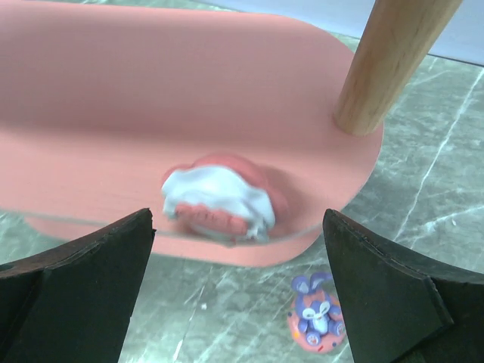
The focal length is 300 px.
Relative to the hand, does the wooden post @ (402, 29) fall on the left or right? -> Right
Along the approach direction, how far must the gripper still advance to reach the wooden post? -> Approximately 40 millimeters
